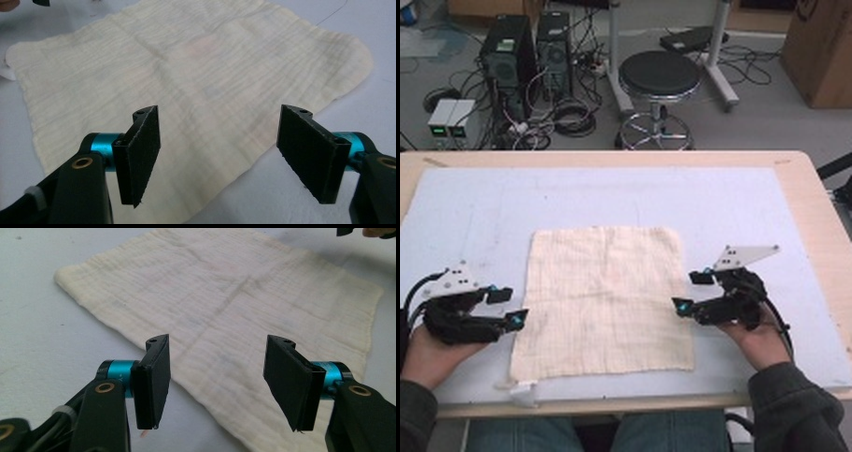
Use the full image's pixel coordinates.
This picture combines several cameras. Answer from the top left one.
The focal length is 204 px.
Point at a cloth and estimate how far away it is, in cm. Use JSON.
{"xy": [187, 70], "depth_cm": 20.7}
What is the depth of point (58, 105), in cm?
20.3
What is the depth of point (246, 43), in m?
0.220
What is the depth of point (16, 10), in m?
0.358
